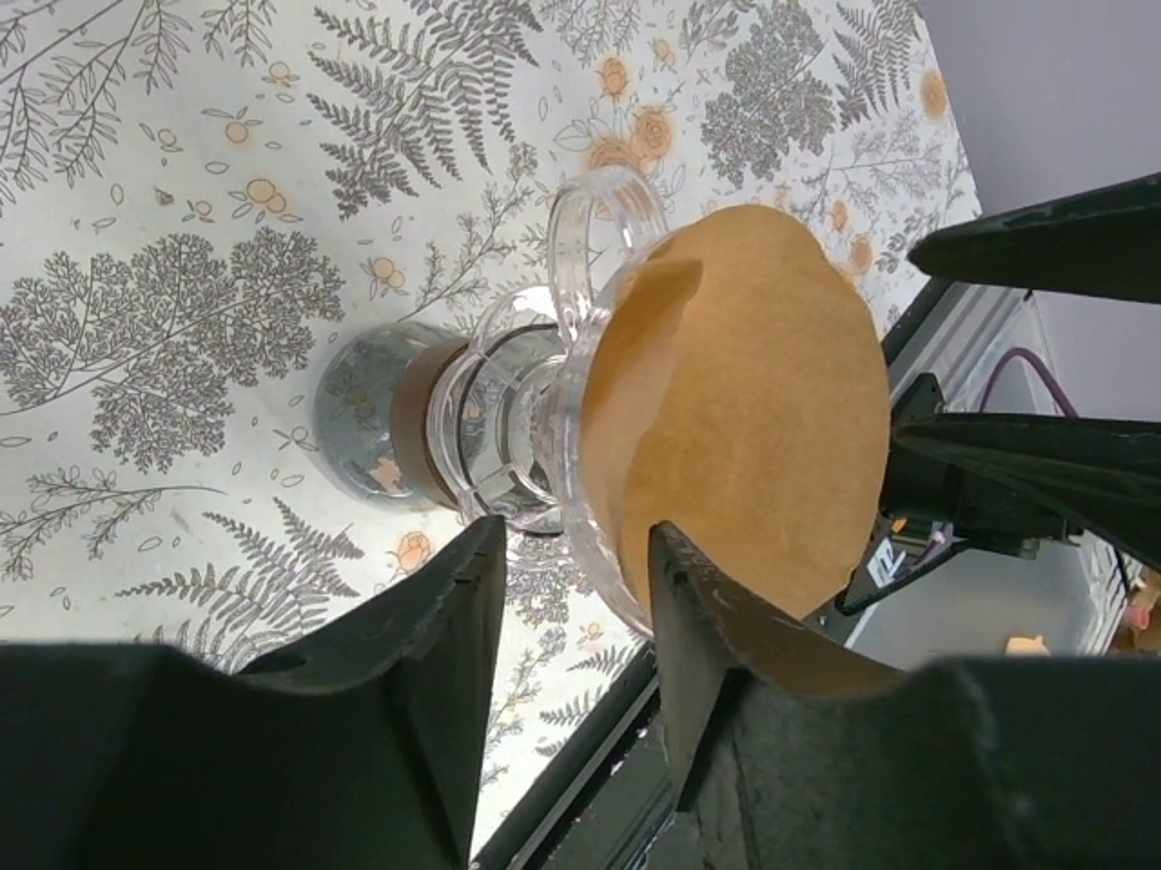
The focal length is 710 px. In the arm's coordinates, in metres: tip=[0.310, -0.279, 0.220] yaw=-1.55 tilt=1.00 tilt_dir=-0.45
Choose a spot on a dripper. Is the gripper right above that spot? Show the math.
Dripper: at (517, 417)
Where the gripper would land: (574, 533)
Gap right in the picture ≈ 0.026 m, ignoring height (the point only appears left of the landing spot because of the viewpoint)
Gap up in the picture ≈ 0.025 m
Picture right, in the arm's axes = (cos(yaw), sin(yaw)) = (cos(-1.55), sin(-1.55)) = (0.021, -1.000)
Picture up, in the arm's axes = (-sin(yaw), cos(yaw)) = (1.000, 0.021)
Move = gap right * picture right + gap up * picture up = 0.026 * (0.021, -1.000) + 0.025 * (1.000, 0.021) = (0.026, -0.025) m
New position = tip + move = (0.310, -0.279) + (0.026, -0.025) = (0.336, -0.304) m
Length of the move = sqrt(0.026^2 + (-0.025)^2) = 0.036 m
Lined up (within 0.02 m)? 0.036 >= 0.02, so no
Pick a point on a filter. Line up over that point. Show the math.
Filter: at (744, 417)
Where the gripper would land: (574, 533)
Gap right in the picture ≈ 0.045 m
Gap up in the picture ≈ 0.025 m
Picture right, in the arm's axes = (cos(yaw), sin(yaw)) = (cos(-1.55), sin(-1.55)) = (0.021, -1.000)
Picture up, in the arm's axes = (-sin(yaw), cos(yaw)) = (1.000, 0.021)
Move = gap right * picture right + gap up * picture up = 0.045 * (0.021, -1.000) + 0.025 * (1.000, 0.021) = (0.026, -0.044) m
New position = tip + move = (0.310, -0.279) + (0.026, -0.044) = (0.336, -0.323) m
Length of the move = sqrt(0.026^2 + (-0.044)^2) = 0.051 m
Already lined up (within 0.02 m)? 0.051 >= 0.02, so no
